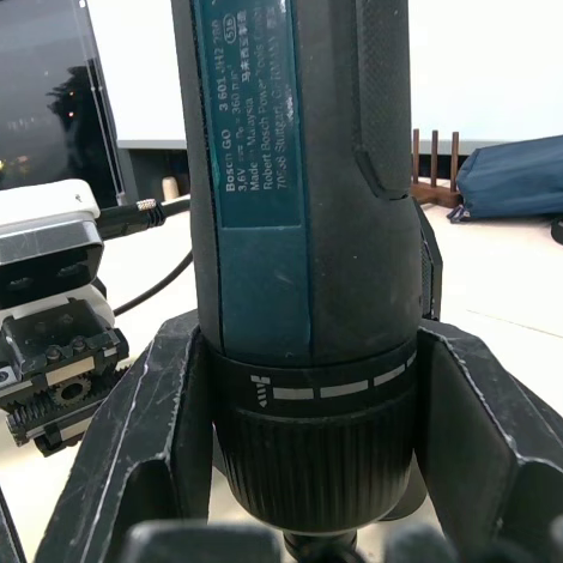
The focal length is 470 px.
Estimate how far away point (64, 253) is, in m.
0.158
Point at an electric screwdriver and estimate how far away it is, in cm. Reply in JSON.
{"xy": [294, 74], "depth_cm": 6.2}
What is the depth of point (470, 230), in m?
0.549
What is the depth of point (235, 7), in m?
0.063
